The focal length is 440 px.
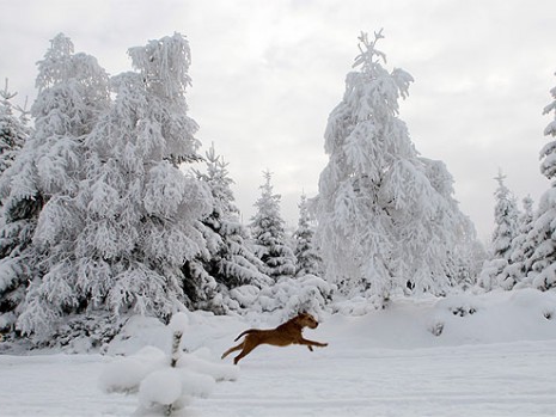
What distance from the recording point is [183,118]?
1676 centimetres

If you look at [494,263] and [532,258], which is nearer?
[532,258]

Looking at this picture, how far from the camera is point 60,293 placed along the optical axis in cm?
1454

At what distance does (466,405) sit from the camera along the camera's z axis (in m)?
4.61

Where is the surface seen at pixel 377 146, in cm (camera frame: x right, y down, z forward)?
(343, -214, 1481)

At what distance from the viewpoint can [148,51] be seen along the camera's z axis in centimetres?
1696

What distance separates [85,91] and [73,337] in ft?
30.2

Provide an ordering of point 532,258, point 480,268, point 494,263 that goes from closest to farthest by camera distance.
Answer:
point 532,258 → point 494,263 → point 480,268

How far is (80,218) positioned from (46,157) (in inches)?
92.8

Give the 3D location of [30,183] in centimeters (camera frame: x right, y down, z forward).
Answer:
(-837, -85, 1569)

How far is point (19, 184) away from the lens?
50.8ft

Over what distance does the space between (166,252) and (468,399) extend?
12522mm

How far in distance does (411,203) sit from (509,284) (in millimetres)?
11294

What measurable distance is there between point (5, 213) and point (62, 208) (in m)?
2.99

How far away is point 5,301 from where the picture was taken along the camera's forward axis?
17.1 m

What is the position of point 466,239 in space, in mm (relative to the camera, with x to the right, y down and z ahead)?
(6769, 1117, 15115)

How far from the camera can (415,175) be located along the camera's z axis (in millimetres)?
14093

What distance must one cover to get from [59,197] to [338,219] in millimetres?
9340

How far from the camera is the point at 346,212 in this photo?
14.2 m

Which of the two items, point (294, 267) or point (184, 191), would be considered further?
point (294, 267)

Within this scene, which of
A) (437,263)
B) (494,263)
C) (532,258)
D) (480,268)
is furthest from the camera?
(480,268)

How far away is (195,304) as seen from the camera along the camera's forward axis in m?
19.2
